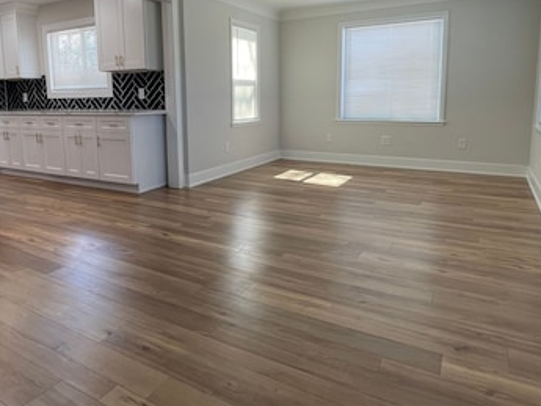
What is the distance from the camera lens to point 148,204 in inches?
166

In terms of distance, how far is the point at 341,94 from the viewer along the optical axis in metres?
6.39

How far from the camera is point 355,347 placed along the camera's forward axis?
6.54 ft

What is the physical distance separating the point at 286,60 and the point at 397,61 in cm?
174

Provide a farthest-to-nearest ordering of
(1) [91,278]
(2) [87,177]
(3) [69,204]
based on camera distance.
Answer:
(2) [87,177] → (3) [69,204] → (1) [91,278]

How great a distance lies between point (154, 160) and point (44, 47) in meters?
2.87

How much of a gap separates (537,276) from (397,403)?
164 cm

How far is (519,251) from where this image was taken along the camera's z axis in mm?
3197

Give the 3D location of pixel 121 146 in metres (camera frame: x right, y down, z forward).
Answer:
(-1.75, -0.67, 4.54)

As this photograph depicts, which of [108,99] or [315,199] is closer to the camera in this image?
[315,199]

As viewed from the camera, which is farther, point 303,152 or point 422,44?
point 303,152

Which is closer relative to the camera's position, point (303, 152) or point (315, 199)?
point (315, 199)

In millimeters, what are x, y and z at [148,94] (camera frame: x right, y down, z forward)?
(-1626, -1441, 5093)

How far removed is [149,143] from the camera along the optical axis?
15.5ft

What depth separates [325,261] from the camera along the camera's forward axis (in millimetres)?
2909

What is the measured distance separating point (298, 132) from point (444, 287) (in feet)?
15.2

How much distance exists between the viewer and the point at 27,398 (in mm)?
1549

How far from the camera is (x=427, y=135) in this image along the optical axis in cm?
606

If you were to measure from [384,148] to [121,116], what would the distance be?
12.8ft

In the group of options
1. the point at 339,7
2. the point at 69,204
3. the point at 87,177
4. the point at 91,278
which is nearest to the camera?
the point at 91,278

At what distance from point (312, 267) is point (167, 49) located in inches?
124

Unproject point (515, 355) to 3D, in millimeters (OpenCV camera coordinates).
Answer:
(1032, 631, 2013)

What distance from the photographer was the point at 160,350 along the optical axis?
6.19ft
